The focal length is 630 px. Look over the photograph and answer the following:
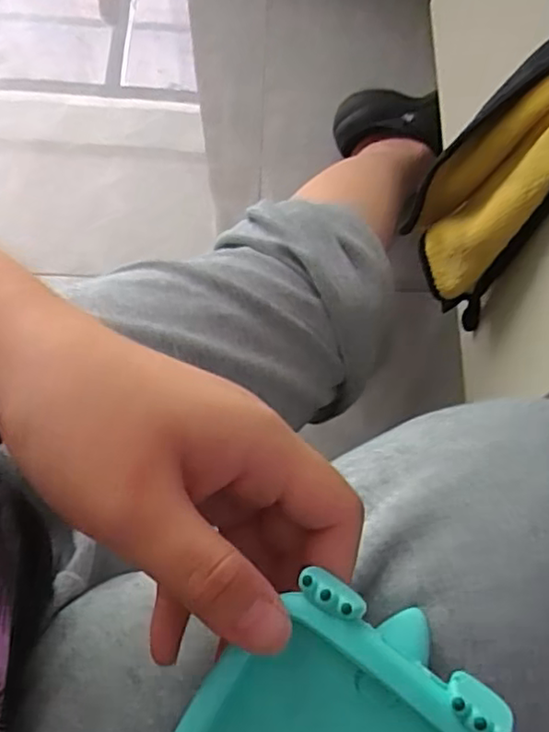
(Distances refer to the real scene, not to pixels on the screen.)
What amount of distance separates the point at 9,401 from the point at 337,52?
963mm

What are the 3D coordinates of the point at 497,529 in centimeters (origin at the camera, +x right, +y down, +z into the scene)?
(7.5, 5.5, 20.8)

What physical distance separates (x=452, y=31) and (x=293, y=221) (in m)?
0.678

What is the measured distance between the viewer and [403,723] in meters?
0.168

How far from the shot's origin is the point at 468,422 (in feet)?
0.821

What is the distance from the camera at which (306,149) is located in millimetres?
895

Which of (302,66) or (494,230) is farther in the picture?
(302,66)

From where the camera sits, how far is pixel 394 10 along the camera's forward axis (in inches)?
39.46

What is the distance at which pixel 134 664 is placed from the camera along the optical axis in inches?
9.10

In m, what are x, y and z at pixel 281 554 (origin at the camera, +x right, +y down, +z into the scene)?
(0.002, 0.060, 0.199)

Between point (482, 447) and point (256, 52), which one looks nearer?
point (482, 447)

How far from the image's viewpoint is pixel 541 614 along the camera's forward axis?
0.653ft

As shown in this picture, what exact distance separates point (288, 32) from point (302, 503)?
0.986 m

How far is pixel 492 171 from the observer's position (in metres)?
0.402

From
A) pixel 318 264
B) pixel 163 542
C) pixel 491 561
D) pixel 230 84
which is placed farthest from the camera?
pixel 230 84

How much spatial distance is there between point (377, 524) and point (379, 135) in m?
0.697

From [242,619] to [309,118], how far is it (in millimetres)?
873

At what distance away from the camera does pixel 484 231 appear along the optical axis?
39.2cm

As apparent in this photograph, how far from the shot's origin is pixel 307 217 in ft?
1.678

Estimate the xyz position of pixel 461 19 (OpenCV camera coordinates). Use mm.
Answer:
(291, -538, 999)

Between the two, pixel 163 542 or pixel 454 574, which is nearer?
pixel 163 542

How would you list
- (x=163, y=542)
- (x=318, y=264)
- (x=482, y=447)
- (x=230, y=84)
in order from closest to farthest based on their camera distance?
1. (x=163, y=542)
2. (x=482, y=447)
3. (x=318, y=264)
4. (x=230, y=84)

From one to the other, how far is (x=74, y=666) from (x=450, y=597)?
5.86 inches
